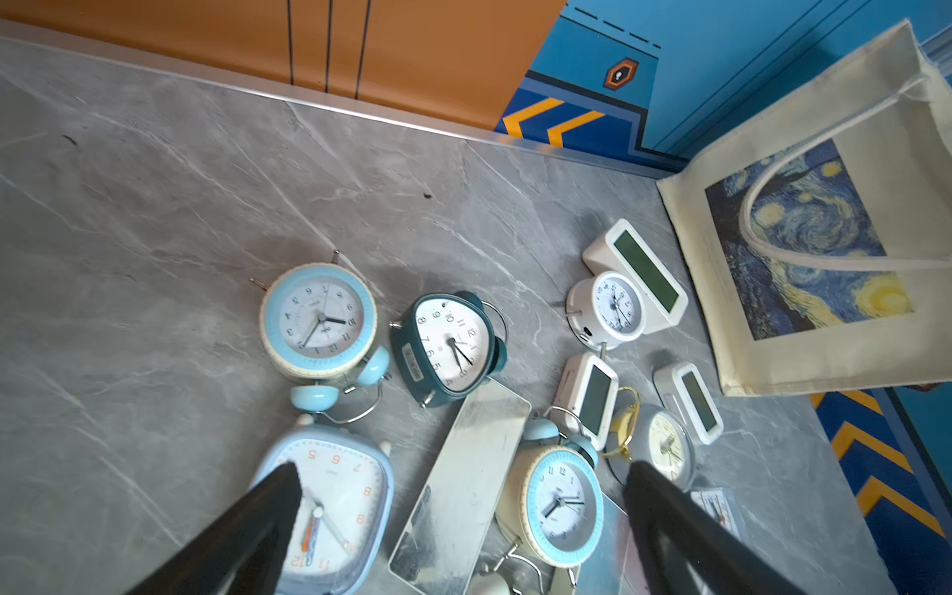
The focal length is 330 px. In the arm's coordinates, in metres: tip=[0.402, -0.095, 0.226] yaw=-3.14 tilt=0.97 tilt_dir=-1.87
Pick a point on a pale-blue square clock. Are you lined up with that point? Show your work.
Pale-blue square clock: at (356, 494)
Spot straight below the gripper: (370, 468)
Offset right in the picture ~ -0.007 m
Offset up in the picture ~ -0.015 m
Picture right, in the arm's axes = (cos(yaw), sin(yaw)) = (cos(-3.14), sin(-3.14)) = (-1.000, -0.002)
Picture up, in the arm's axes = (-sin(yaw), cos(yaw)) = (0.002, -1.000)
Move = offset right * picture right + offset up * picture up = -0.007 * (-1.000, -0.002) + (-0.015) * (0.002, -1.000) = (0.007, 0.015) m
New position = tip + move = (0.402, -0.095) + (0.007, 0.015) = (0.409, -0.080) m
Length of the move = sqrt(0.007**2 + 0.015**2) = 0.017 m
Lined up (within 0.02 m)? 0.017 < 0.02, so yes
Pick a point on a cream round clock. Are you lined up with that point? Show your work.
Cream round clock: at (561, 508)
Spot straight below the gripper: (370, 468)
Offset right in the picture ~ 0.161 m
Offset up in the picture ~ -0.029 m
Picture right, in the arm's axes = (cos(yaw), sin(yaw)) = (cos(-3.14), sin(-3.14)) = (-1.000, -0.002)
Picture up, in the arm's axes = (-sin(yaw), cos(yaw)) = (0.002, -1.000)
Move = offset right * picture right + offset up * picture up = 0.161 * (-1.000, -0.002) + (-0.029) * (0.002, -1.000) = (-0.161, 0.029) m
New position = tip + move = (0.402, -0.095) + (-0.161, 0.029) = (0.241, -0.066) m
Length of the move = sqrt((-0.161)**2 + 0.029**2) = 0.164 m
Lined up (within 0.02 m)? 0.164 >= 0.02, so no
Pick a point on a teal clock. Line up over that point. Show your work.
Teal clock: at (447, 350)
Spot straight below the gripper: (370, 468)
Offset right in the picture ~ 0.054 m
Offset up in the picture ~ 0.085 m
Picture right, in the arm's axes = (cos(yaw), sin(yaw)) = (cos(-3.14), sin(-3.14)) = (-1.000, -0.002)
Picture up, in the arm's axes = (-sin(yaw), cos(yaw)) = (0.002, -1.000)
Move = offset right * picture right + offset up * picture up = 0.054 * (-1.000, -0.002) + 0.085 * (0.002, -1.000) = (-0.054, -0.085) m
New position = tip + move = (0.402, -0.095) + (-0.054, -0.085) = (0.348, -0.180) m
Length of the move = sqrt((-0.054)**2 + (-0.085)**2) = 0.101 m
Lined up before the move (within 0.02 m)? 0.101 >= 0.02, so no
